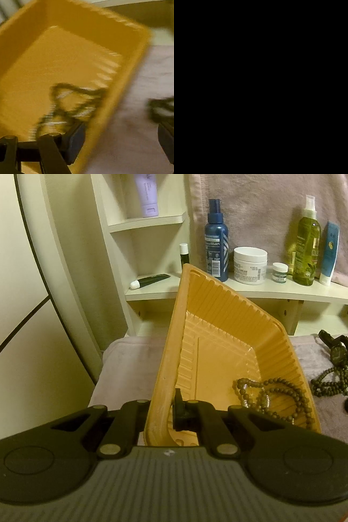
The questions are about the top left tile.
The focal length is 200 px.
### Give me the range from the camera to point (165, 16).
365 millimeters

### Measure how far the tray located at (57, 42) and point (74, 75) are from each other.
76 millimeters

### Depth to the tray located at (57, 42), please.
353 millimeters

